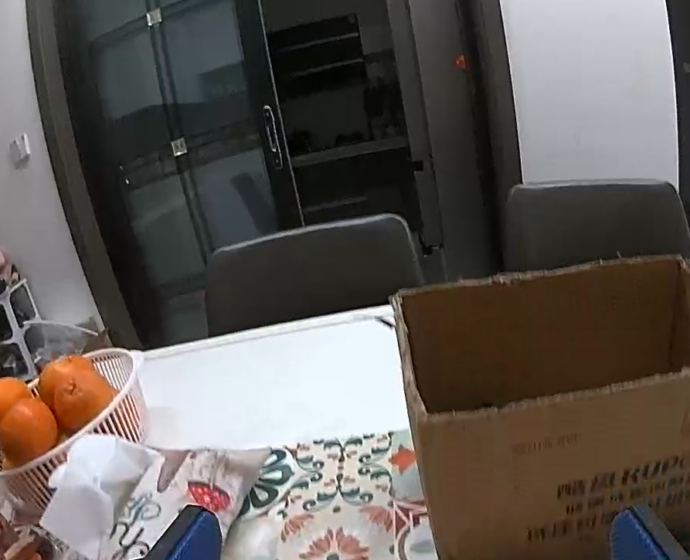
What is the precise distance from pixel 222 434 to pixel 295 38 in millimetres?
3109

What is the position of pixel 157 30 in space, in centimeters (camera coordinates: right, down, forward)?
(-67.2, -89.4, 141.0)

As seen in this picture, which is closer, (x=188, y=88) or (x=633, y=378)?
(x=633, y=378)

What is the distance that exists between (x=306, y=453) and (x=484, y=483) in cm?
25.3

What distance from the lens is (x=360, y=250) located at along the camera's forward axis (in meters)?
0.760

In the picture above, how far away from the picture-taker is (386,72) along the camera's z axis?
3.035 meters

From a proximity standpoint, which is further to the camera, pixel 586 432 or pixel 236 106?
pixel 236 106

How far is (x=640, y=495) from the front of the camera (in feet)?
0.669

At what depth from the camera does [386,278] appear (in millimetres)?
747

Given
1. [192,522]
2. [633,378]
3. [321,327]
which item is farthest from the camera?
[321,327]

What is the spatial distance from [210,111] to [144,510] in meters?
1.451

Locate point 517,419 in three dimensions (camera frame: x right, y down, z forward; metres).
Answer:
(0.073, 0.058, 0.187)

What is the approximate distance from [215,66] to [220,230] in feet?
1.910

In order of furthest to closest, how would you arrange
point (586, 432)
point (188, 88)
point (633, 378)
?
point (188, 88) → point (633, 378) → point (586, 432)

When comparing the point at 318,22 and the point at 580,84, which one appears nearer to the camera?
the point at 580,84

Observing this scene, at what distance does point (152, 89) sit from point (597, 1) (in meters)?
1.472

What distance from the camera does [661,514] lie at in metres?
0.212

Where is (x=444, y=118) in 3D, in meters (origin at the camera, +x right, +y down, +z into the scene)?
(0.326, -0.574, 1.573)

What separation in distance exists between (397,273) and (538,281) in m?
0.434

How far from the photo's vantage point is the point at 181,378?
2.069 ft

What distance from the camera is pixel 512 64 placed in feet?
4.204

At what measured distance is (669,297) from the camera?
1.019 ft

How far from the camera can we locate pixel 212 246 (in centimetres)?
168.1
